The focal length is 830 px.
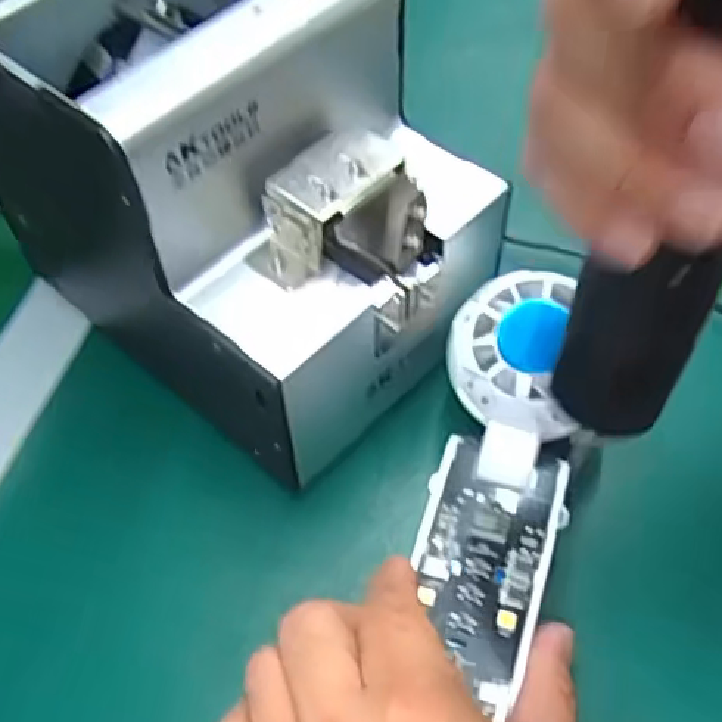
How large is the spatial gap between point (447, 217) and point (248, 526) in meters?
0.149

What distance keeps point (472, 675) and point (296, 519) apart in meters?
0.095

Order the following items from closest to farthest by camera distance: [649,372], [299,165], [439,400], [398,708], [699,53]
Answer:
1. [699,53]
2. [398,708]
3. [649,372]
4. [299,165]
5. [439,400]

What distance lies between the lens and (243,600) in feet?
1.024

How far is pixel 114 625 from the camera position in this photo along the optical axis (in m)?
0.305

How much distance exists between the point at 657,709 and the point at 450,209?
20.2 centimetres

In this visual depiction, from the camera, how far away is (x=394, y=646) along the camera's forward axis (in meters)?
0.225

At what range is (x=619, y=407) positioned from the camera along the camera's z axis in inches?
9.27

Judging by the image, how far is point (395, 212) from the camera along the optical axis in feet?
0.966

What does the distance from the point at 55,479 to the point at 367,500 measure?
12.6cm

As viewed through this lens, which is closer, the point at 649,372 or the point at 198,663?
the point at 649,372

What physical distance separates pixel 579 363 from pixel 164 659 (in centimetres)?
18.6

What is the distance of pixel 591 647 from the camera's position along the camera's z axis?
0.290m

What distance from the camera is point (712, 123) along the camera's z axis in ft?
0.543

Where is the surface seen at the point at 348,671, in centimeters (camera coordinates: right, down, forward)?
(-0.4, 8.7, 22.8)

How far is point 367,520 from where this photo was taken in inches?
12.61

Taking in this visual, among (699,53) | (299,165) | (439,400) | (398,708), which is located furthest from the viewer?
(439,400)

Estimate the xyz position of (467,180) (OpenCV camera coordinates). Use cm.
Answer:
(4.1, -7.0, 32.9)

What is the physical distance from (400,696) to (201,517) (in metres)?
0.138

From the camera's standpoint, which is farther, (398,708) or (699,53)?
(398,708)

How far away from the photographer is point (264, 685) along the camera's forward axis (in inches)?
9.52

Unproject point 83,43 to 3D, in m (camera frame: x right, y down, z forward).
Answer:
(-0.110, -0.125, 0.330)
